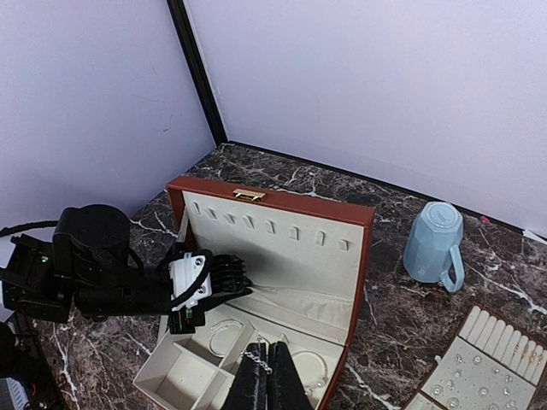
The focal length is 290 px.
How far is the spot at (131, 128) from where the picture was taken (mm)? 656
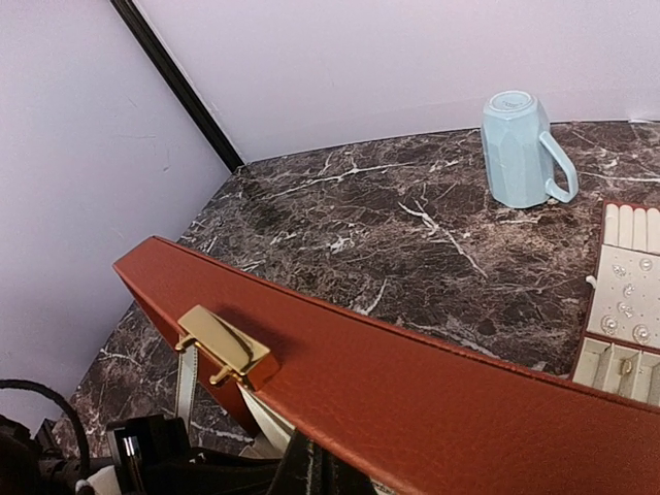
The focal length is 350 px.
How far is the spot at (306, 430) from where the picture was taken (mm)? 73
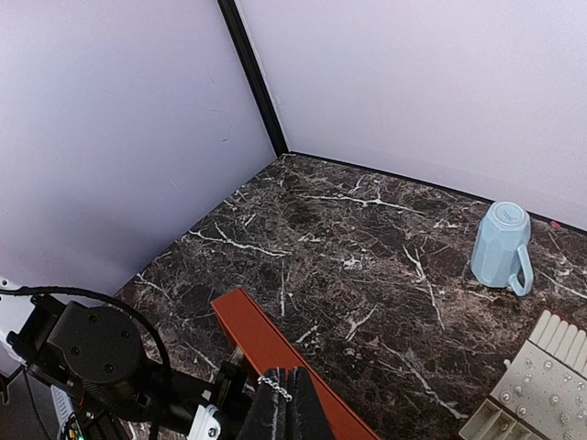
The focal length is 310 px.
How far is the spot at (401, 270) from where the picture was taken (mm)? 469
